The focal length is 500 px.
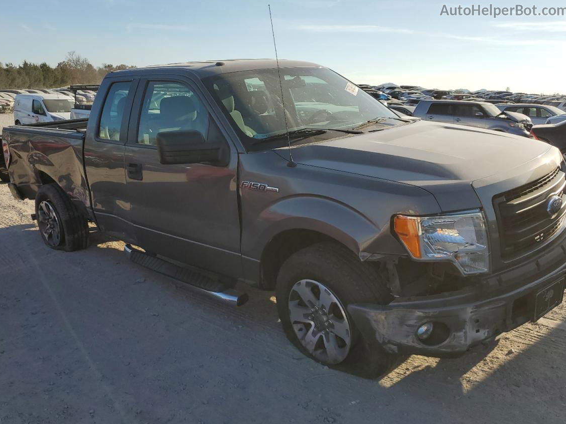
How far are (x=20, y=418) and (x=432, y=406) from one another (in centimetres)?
248

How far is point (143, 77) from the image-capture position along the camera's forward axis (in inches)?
173

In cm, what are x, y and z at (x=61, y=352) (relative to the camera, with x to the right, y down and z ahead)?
(-167, 105, 378)

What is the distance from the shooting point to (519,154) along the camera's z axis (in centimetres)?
330

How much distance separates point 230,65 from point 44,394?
9.11ft

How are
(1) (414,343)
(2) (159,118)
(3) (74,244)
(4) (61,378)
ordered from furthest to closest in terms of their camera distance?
(3) (74,244) → (2) (159,118) → (4) (61,378) → (1) (414,343)

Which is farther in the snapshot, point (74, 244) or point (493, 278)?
point (74, 244)

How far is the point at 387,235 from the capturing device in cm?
278

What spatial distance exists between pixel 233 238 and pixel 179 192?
0.64 metres

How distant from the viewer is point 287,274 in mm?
3374

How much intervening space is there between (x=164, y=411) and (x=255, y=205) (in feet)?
4.67

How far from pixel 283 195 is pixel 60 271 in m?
3.32

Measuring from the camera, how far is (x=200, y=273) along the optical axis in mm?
4187

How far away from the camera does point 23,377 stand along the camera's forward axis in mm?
3457

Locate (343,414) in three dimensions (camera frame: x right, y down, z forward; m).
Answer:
(0.36, 1.20, 2.97)

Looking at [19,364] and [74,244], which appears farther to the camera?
[74,244]

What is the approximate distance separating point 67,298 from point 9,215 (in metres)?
3.90

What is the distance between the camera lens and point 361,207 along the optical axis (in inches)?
113

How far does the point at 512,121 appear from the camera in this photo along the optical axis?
13902 mm

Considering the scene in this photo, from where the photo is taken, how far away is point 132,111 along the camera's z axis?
4.40 metres

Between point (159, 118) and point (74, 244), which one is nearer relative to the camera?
point (159, 118)

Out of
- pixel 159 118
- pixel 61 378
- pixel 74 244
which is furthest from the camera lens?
pixel 74 244

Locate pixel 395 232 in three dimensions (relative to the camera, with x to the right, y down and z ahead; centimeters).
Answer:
(62, 11, 276)
